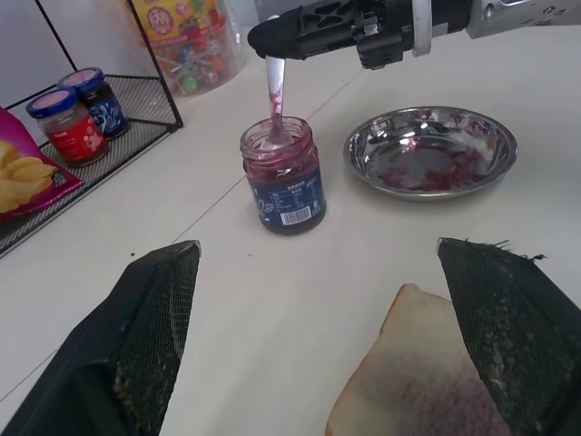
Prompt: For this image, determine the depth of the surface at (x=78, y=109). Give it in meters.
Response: Maybe 0.444 meters.

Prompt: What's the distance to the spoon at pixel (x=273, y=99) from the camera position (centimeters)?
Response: The depth is 25.9 centimeters.

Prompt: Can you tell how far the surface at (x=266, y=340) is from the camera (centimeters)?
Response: Close to 23.4 centimeters.

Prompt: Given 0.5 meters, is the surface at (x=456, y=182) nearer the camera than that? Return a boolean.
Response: True

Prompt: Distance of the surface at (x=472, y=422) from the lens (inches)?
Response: Approximately 6.6 inches.

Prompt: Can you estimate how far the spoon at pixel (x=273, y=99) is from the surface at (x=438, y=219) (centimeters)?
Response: Around 15.6 centimeters.

